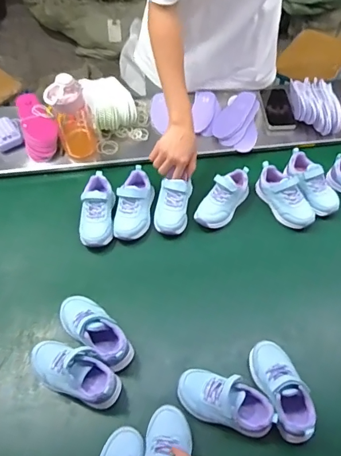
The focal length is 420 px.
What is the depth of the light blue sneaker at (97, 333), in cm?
77.5
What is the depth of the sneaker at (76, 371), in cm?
73.5
